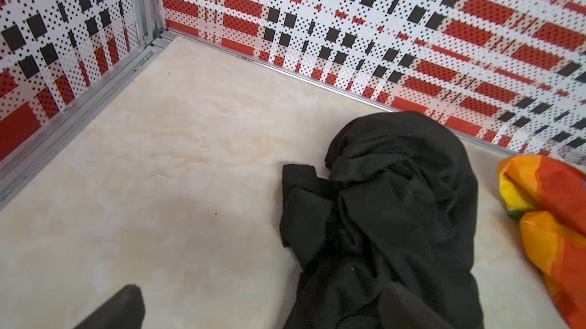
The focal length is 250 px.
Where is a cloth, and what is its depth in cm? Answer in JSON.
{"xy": [373, 226], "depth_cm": 20.6}
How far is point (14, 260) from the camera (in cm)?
20.9
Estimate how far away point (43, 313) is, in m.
0.193
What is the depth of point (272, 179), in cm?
31.2
